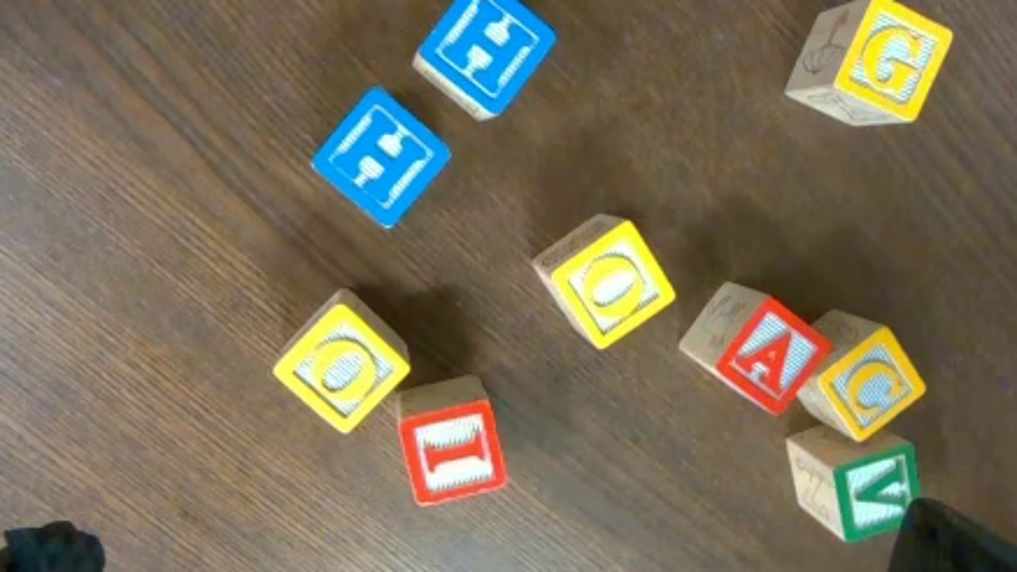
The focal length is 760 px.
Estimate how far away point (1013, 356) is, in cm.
29.0
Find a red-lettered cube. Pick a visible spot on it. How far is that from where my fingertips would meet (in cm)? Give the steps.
Where the fingertips would meet: at (465, 561), depth ≈ 9.5 cm
Red-lettered cube: at (748, 340), depth ≈ 24.3 cm
Ahead = object depth - fingertip depth = 24.3 - 9.5 = 14.8 cm
Right of the fingertips ≈ 8.9 cm
Down from the fingertips ≈ -1.9 cm
Straight-line distance = sqrt(ahead^2 + right^2 + down^2) = sqrt(14.8^2 + 8.9^2 + (-1.9)^2) = 17.4 cm
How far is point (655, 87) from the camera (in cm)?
25.7
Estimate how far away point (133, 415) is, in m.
0.25
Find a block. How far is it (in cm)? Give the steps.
Position in the image: (599, 270)
Edge pixels: (561, 309), (649, 248)
Size in pixels = sqrt((649 - 561)^2 + (309 - 248)^2) = 107 px
Physical size ≈ 3.3 cm
Distance = focal length * physical size / size in pixels = 760 * 3.3 / 107 = 23.4 cm
